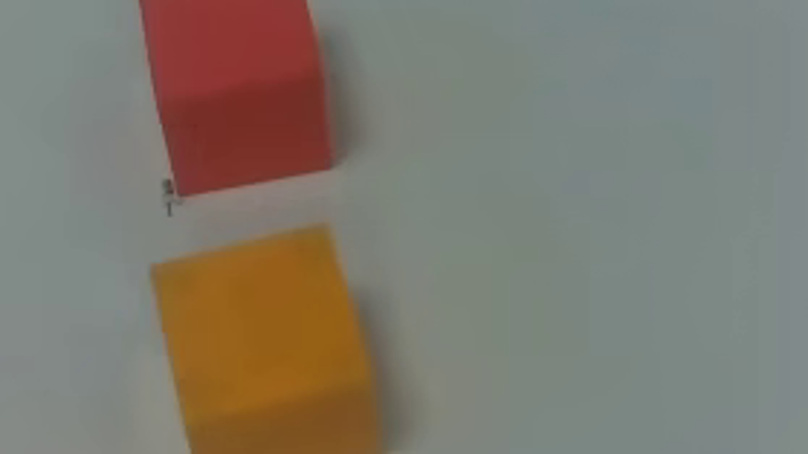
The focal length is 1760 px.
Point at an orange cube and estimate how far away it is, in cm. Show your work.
Position in the image: (267, 354)
Edges: (177, 387), (362, 339)
Apparent size = √((362 − 177)² + (387 − 339)²) = 191 px
True size ≈ 4.0 cm
Distance = focal length × true size / apparent size = 1760 × 4.0 / 191 = 36.9 cm
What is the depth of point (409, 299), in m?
0.431
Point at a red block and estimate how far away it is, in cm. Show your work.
Position in the image: (227, 30)
Edges: (153, 88), (319, 58)
Apparent size = √((319 − 153)² + (88 − 58)²) = 169 px
True size ≈ 4.0 cm
Distance = focal length × true size / apparent size = 1760 × 4.0 / 169 = 41.7 cm
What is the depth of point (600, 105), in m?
0.468
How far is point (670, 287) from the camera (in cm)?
43.1
